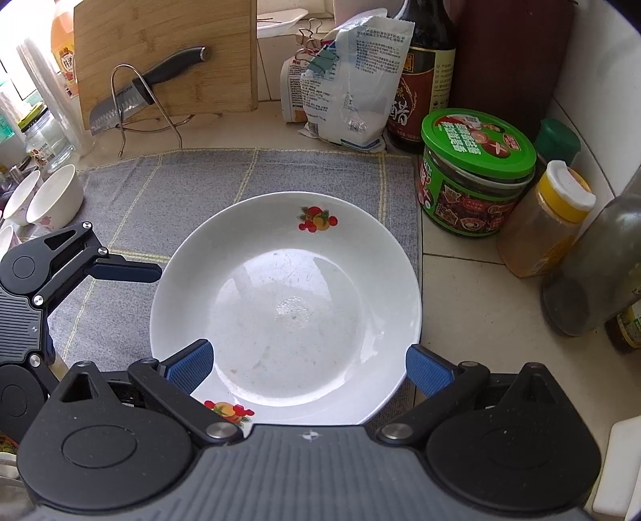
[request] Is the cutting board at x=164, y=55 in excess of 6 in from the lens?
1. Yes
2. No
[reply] 1. Yes
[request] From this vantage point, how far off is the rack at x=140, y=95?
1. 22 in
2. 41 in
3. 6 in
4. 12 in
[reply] 4. 12 in
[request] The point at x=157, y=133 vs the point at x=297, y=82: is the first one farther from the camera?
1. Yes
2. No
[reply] 1. Yes
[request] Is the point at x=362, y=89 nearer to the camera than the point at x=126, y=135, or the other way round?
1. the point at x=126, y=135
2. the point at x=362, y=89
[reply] 2. the point at x=362, y=89
